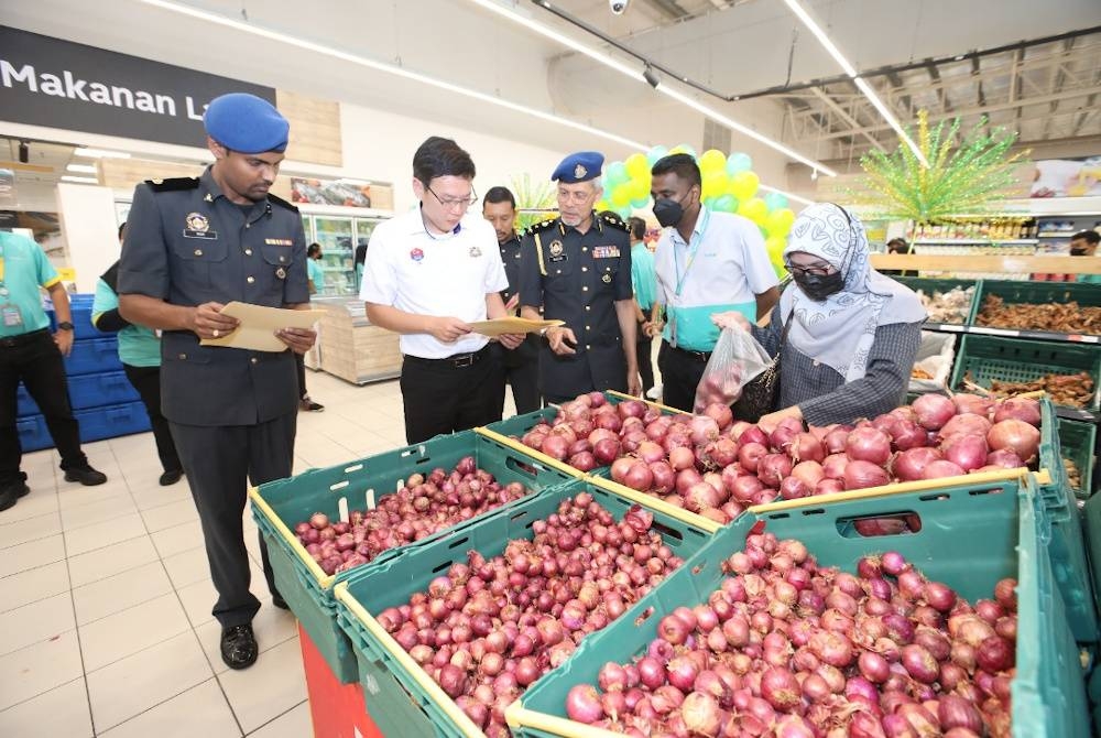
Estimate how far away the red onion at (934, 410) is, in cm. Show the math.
Opposite edges: (912, 410), (956, 410)
Physical span ≈ 11.5 cm
Span in pixels = 956 - 912 = 44 px
Focal length ≈ 520 px
Depth = focal length × physical span / span in pixels = 520 × 11.5 / 44 = 135.9 cm
